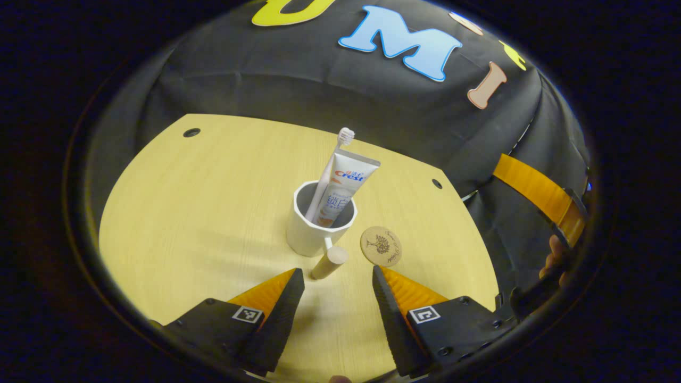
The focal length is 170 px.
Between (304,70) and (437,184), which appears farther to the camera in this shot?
(437,184)

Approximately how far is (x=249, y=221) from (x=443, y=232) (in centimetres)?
50.7

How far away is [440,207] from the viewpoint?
1.714ft

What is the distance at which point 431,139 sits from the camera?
0.627 metres

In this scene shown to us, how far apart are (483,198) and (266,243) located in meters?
1.096

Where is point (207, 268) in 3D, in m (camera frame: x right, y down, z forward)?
(-0.198, 0.124, 0.171)

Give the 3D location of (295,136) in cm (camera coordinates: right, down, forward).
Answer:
(-14.3, -21.2, 49.7)

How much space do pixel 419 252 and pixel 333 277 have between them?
0.729 ft

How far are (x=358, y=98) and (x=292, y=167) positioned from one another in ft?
1.199

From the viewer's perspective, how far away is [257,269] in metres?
0.209

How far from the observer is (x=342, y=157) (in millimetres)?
174

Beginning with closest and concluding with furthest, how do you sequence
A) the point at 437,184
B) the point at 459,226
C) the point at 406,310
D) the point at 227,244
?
the point at 406,310 → the point at 227,244 → the point at 459,226 → the point at 437,184

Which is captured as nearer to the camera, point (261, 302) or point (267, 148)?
point (261, 302)

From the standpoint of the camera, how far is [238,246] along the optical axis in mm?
222

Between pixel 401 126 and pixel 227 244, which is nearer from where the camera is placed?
pixel 227 244

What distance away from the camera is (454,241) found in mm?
426

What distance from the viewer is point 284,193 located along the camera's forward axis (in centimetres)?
33.0

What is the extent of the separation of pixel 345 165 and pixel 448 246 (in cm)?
42.9

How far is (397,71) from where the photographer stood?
1.329 ft

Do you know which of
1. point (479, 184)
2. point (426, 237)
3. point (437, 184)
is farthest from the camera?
point (479, 184)

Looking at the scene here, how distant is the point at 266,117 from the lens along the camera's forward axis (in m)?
0.514

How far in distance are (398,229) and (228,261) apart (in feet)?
1.167

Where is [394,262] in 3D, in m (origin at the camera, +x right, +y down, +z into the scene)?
(0.109, 0.153, 0.305)
